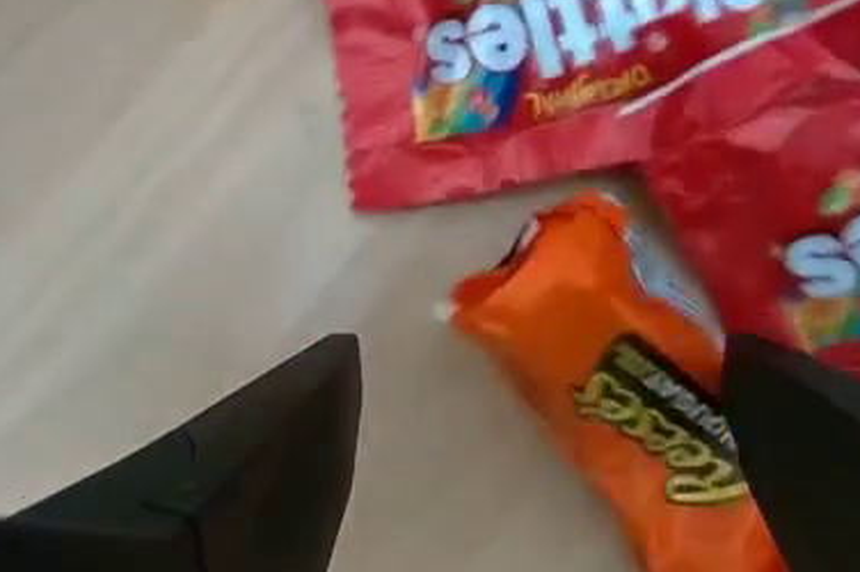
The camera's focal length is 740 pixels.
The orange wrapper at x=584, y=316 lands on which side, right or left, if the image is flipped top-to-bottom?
right
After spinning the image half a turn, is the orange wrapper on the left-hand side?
yes
